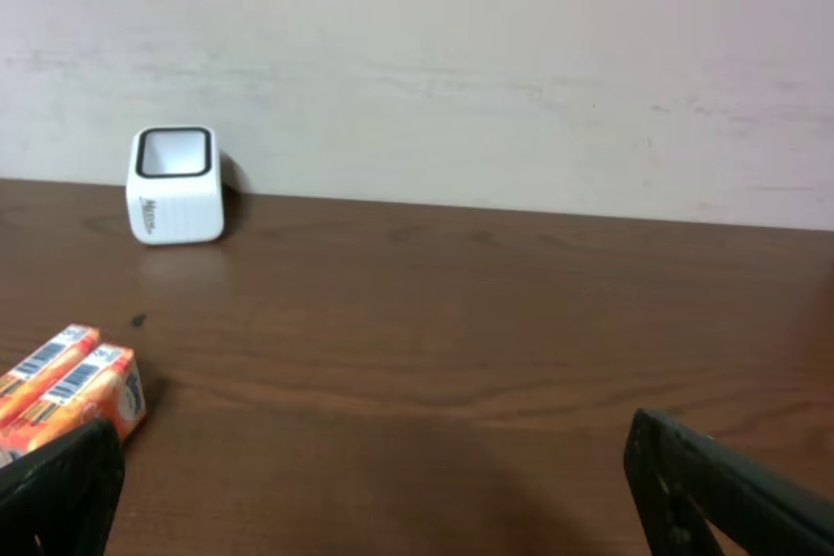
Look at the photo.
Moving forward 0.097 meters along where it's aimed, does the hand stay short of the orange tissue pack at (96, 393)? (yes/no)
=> yes
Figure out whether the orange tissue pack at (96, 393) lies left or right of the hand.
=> left
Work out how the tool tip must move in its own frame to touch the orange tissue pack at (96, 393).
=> left 0.140 meters / down 0.091 meters / forward 0.137 meters
